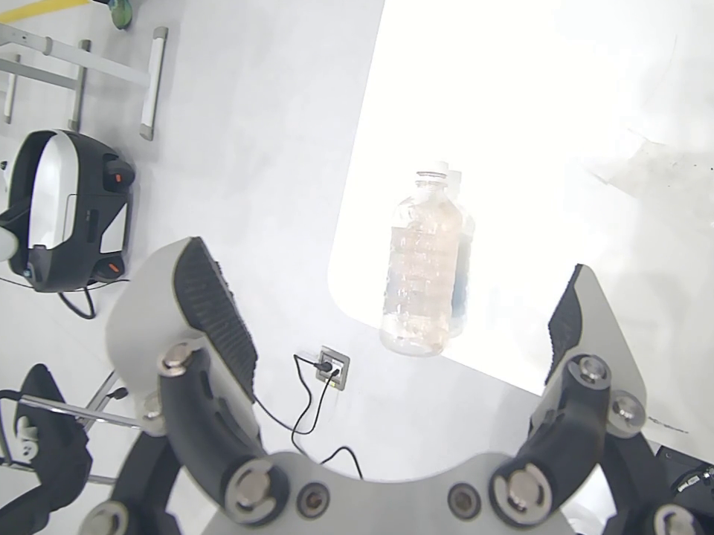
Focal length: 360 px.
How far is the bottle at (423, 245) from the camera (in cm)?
35.2
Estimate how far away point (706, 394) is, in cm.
27.3
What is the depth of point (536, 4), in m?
0.32
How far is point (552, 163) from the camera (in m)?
0.32
